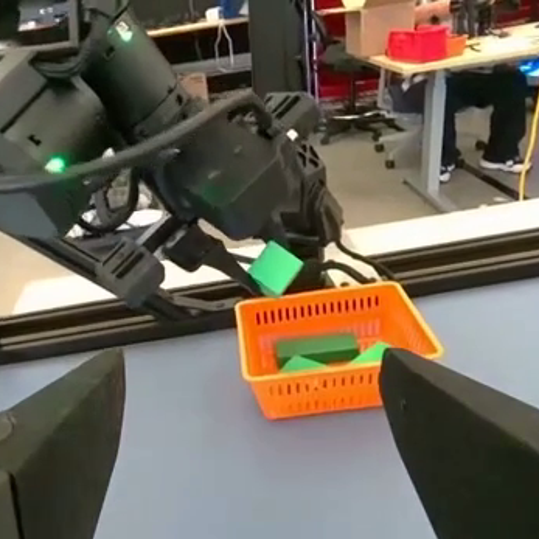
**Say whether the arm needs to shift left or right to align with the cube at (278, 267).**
Right, no doubt.

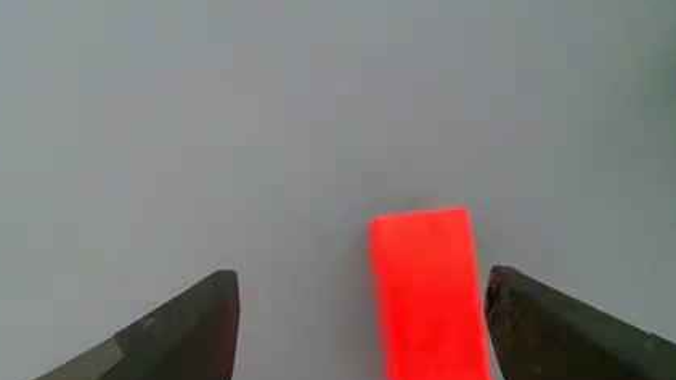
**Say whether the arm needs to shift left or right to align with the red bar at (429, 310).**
Right, no doubt.

